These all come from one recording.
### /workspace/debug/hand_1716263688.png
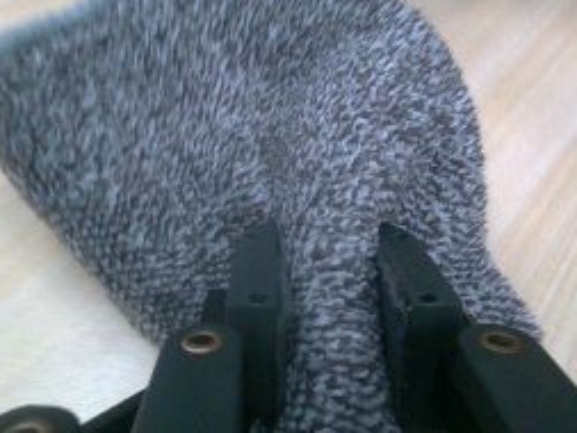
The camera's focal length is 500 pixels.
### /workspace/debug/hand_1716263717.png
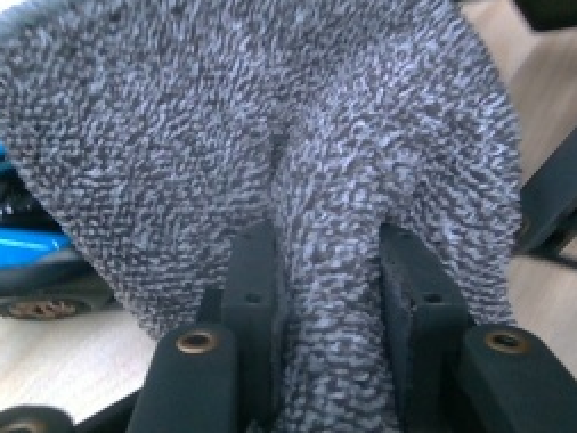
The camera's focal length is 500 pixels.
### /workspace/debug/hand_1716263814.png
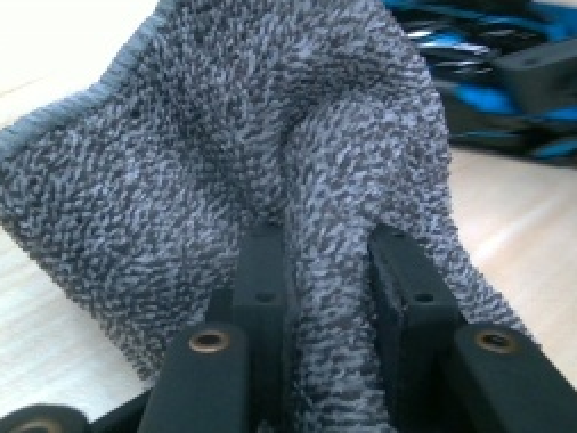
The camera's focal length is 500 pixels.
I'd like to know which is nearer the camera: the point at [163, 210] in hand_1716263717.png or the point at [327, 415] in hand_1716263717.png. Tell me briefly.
Looks like the point at [327, 415] in hand_1716263717.png.
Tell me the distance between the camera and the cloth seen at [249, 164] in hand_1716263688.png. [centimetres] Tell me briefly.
Approximately 10.3 centimeters.
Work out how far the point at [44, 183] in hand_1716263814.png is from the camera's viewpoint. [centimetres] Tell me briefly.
Roughly 8.8 centimeters from the viewpoint.
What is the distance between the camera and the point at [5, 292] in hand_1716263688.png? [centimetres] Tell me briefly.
Estimated at 11.6 centimeters.
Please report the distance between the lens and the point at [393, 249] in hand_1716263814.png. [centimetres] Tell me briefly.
The depth is 8.6 centimeters.
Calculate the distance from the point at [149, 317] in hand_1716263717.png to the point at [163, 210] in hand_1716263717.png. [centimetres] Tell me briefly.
Just about 2.1 centimeters.
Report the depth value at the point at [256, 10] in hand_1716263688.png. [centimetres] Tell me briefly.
Close to 12.2 centimeters.
